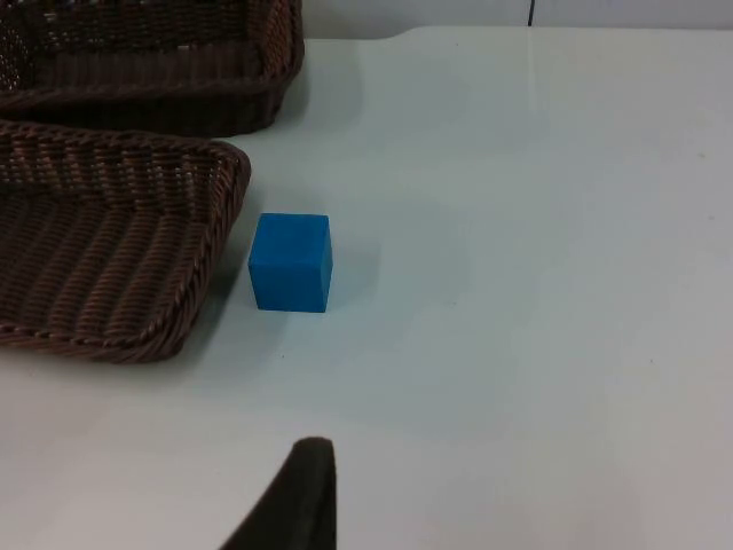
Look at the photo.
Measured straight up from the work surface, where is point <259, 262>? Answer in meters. approx. 0.049 metres
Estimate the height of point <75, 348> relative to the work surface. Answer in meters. approx. 0.056 metres
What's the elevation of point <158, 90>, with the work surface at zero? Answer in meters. approx. 0.071 metres
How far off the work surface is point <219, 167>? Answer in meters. approx. 0.060 metres
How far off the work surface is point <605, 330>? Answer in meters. approx. 0.000 metres
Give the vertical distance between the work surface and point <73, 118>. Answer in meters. approx. 0.051 metres
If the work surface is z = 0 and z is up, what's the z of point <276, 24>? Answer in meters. approx. 0.051 metres
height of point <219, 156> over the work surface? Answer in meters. approx. 0.066 metres
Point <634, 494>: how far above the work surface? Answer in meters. approx. 0.000 metres
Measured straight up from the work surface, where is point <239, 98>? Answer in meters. approx. 0.051 metres
